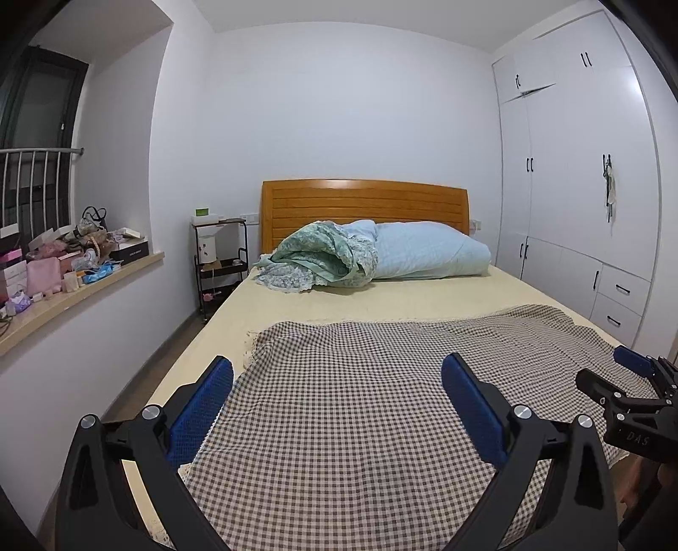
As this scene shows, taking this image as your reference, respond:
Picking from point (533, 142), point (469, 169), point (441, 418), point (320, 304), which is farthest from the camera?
point (469, 169)

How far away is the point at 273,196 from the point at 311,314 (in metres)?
1.290

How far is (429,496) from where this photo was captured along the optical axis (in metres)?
0.304

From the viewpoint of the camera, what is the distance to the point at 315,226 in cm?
127.2

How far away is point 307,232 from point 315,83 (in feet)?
4.984

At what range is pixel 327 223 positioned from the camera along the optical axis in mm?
1283

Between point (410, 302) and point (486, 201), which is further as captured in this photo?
point (486, 201)

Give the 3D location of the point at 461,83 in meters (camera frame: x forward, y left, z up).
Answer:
(1.728, -1.213, 1.944)

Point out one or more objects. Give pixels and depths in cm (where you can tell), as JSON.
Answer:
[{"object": "black bedside rack", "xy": [220, 264], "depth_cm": 186.1}, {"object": "brown checked cloth", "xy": [381, 381], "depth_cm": 61.7}, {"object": "bed", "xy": [237, 310], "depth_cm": 103.5}, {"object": "cluttered windowsill", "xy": [64, 262]}, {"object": "wooden headboard", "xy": [365, 199], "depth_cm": 199.0}]

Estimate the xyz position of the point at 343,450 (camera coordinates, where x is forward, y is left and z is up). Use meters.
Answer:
(0.417, -0.014, -0.307)

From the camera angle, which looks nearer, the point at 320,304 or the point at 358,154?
the point at 320,304

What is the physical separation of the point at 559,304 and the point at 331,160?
190.3 cm

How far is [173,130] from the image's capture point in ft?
4.318

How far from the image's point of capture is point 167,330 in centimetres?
145.4

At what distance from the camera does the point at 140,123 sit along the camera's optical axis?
3.411ft

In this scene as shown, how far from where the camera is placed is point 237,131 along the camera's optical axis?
1.787 meters

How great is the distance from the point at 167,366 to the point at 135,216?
93.9 cm

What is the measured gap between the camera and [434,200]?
2.022 metres
